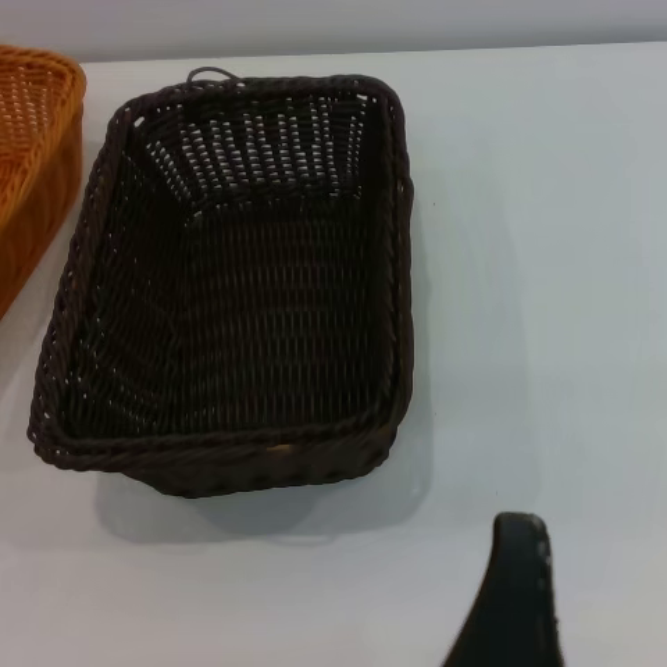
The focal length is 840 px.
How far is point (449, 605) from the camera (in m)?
0.478
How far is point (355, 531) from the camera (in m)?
0.505
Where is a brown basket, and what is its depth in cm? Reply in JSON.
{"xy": [227, 353], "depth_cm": 57.8}
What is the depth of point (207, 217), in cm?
65.5
